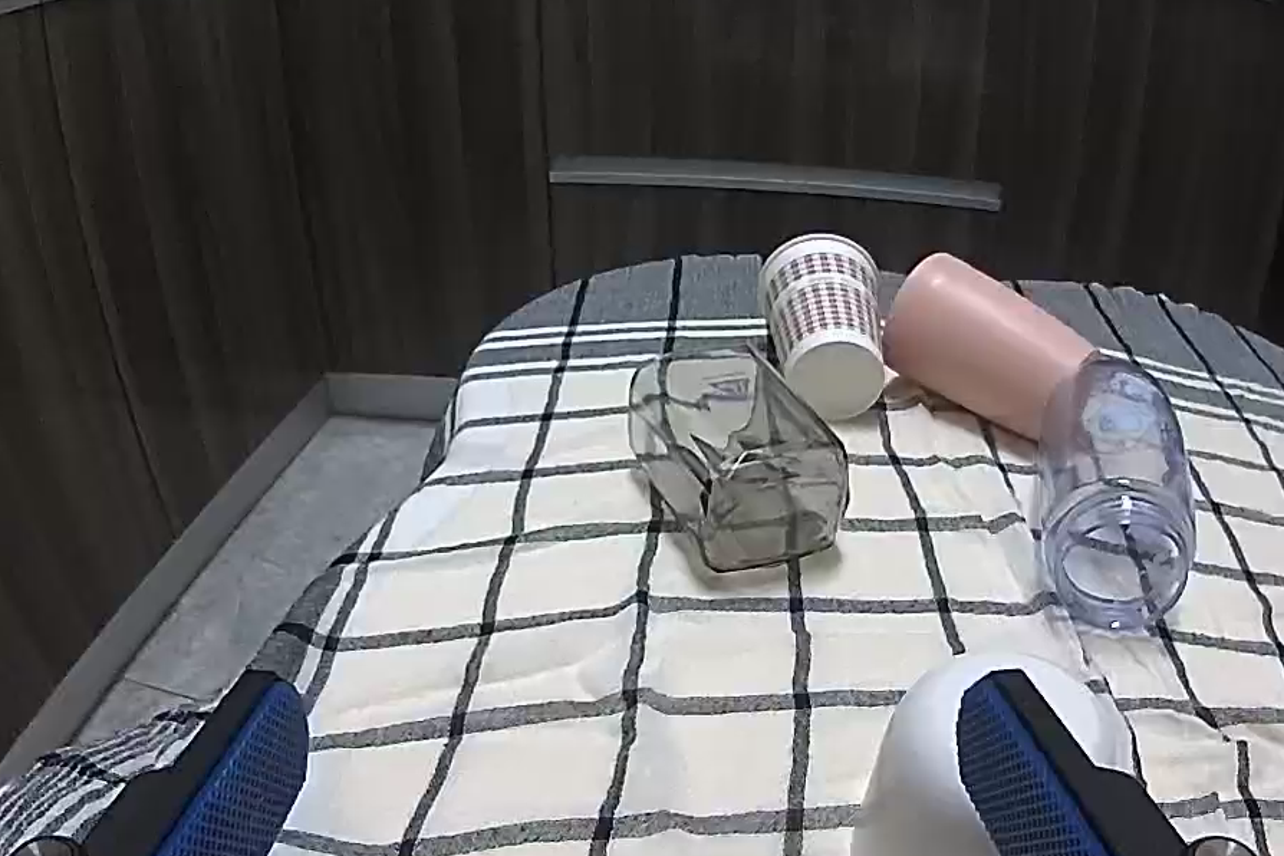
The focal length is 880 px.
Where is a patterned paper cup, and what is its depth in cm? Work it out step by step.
Location: (825, 318)
Endpoints: (770, 337), (881, 320)
Apparent size = sqrt((881 - 770)^2 + (337 - 320)^2) = 112 px
Actual size: about 5.9 cm
Depth = focal length * actual size / apparent size = 880 * 5.9 / 112 = 46.4 cm
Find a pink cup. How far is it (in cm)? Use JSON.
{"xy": [978, 332], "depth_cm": 43.0}
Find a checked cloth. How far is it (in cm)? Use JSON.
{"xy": [615, 756], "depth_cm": 27.5}
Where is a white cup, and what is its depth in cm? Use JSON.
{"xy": [928, 830], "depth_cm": 19.4}
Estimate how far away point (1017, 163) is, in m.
1.01
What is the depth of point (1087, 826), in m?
0.07
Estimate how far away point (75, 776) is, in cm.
20.9
